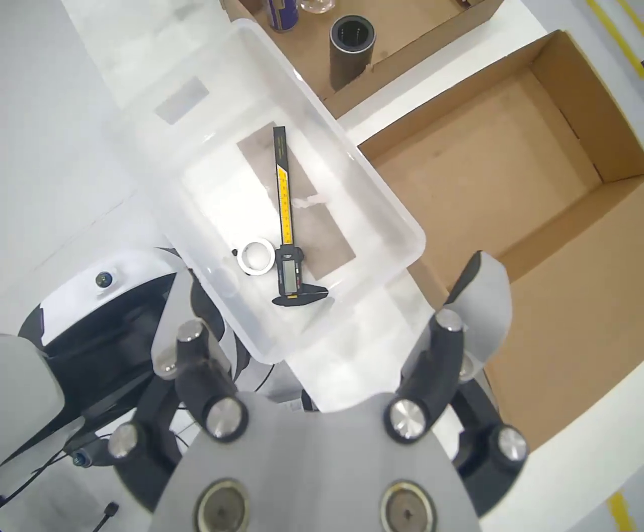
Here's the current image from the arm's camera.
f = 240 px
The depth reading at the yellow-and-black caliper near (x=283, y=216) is 31.2 centimetres.
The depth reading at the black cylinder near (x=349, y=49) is 24.9 centimetres.
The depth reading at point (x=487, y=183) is 31.4 centimetres.
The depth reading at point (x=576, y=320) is 26.7 centimetres.
